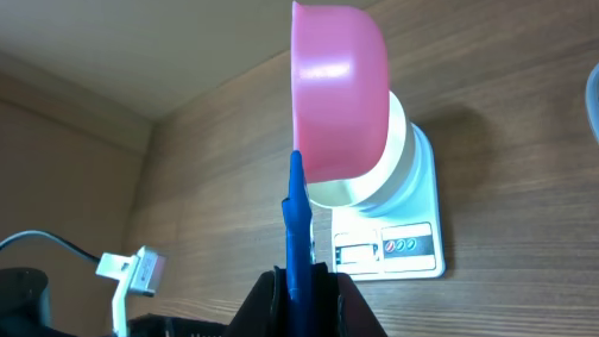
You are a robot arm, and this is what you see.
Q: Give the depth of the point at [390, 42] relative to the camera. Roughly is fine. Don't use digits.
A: sixty-two centimetres
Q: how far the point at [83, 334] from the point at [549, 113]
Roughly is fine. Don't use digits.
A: one hundred four centimetres
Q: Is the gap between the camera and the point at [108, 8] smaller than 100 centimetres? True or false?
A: true
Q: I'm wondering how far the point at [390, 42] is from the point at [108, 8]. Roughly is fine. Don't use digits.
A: fifty-four centimetres
